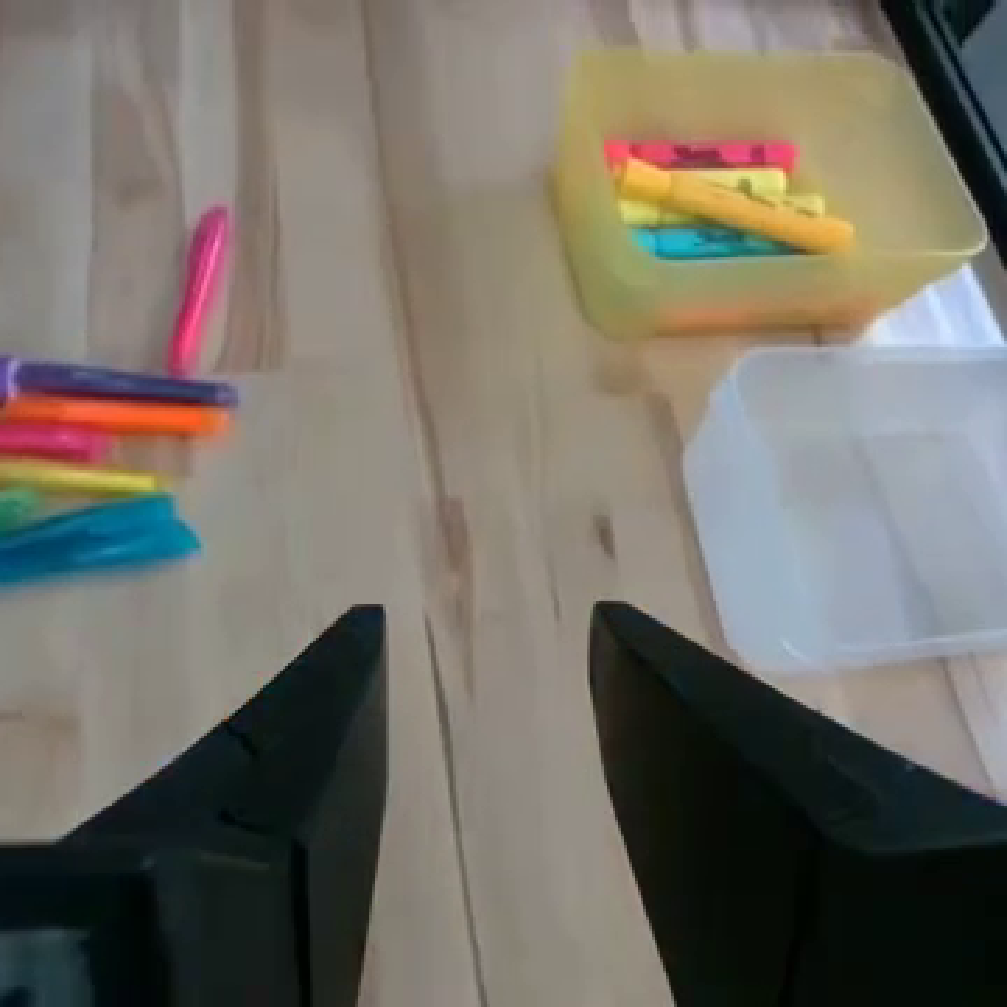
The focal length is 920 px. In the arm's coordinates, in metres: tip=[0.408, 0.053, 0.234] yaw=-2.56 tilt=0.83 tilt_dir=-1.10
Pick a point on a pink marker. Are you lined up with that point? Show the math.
Pink marker: at (211, 241)
Spot straight below the gripper: (365, 849)
Error right in the image ~ -0.078 m
Error up in the image ~ 0.255 m
Image right, in the arm's axes = (cos(yaw), sin(yaw)) = (cos(-2.56), sin(-2.56)) = (-0.836, -0.549)
Image up, in the arm's axes = (-sin(yaw), cos(yaw)) = (0.549, -0.836)
Move = error right * image right + error up * image up = -0.078 * (-0.836, -0.549) + 0.255 * (0.549, -0.836) = (0.205, -0.170) m
Target = tip + move = (0.408, 0.053) + (0.205, -0.170) = (0.613, -0.117) m
Length of the move = sqrt(0.205**2 + (-0.170)**2) = 0.266 m
Lined up (within 0.02 m)? 0.266 >= 0.02, so no
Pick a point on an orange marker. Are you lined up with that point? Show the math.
Orange marker: at (124, 418)
Spot straight below the gripper: (365, 849)
Error right in the image ~ -0.103 m
Error up in the image ~ 0.161 m
Image right, in the arm's axes = (cos(yaw), sin(yaw)) = (cos(-2.56), sin(-2.56)) = (-0.836, -0.549)
Image up, in the arm's axes = (-sin(yaw), cos(yaw)) = (0.549, -0.836)
Move = error right * image right + error up * image up = -0.103 * (-0.836, -0.549) + 0.161 * (0.549, -0.836) = (0.174, -0.078) m
Target = tip + move = (0.408, 0.053) + (0.174, -0.078) = (0.582, -0.025) m
Length of the move = sqrt(0.174**2 + (-0.078)**2) = 0.191 m
Lined up (within 0.02 m)? 0.191 >= 0.02, so no
